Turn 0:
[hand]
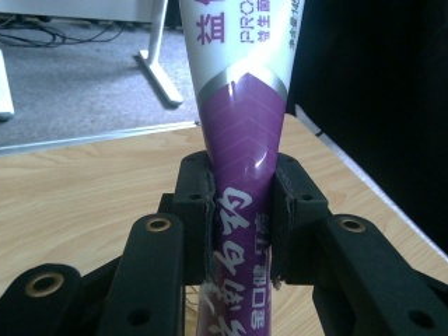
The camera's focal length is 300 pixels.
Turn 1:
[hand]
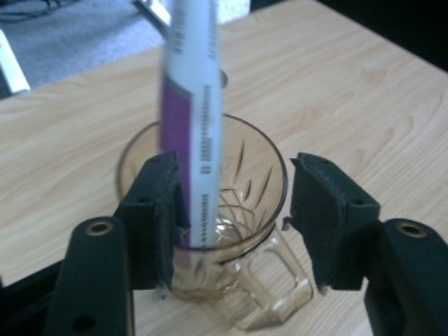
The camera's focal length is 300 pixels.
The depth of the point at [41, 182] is 24 cm.
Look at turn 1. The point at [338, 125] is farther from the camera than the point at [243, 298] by 11 cm.
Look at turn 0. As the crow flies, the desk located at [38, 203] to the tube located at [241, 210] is 27 cm.
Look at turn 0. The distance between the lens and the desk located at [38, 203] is 29 cm.
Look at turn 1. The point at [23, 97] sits 30 cm from the camera.
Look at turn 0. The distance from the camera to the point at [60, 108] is 126 cm.
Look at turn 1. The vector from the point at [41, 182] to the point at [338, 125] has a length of 28 cm.
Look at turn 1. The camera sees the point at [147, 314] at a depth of 19 cm.
